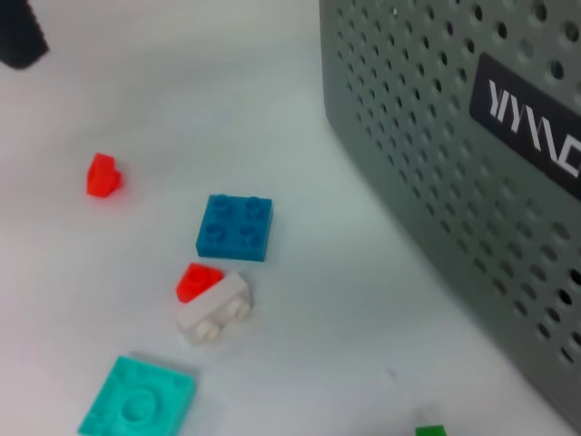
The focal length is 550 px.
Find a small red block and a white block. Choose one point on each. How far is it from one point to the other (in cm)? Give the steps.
Small red block: pixel (198, 277), depth ≈ 23.7 cm
White block: pixel (224, 303), depth ≈ 22.7 cm
Gap across the image ≈ 1.6 cm
Depth gap = 23.7 − 22.7 = 1.0 cm
Total distance = √(gap across the image² + depth gap²) = √(1.6² + 1.0²) = 1.9 cm
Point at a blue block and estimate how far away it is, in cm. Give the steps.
Pixel: (234, 227)
Edge pixels: (201, 224), (269, 230)
Size in pixels = √((269 − 201)² + (230 − 224)²) = 68 px
True size ≈ 3.2 cm
Distance from the camera = focal length × true size / size in pixels = 550 × 3.2 / 68 = 25.9 cm
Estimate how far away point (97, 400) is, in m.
0.202
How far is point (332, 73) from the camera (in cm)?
24.9
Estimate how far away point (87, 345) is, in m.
0.231
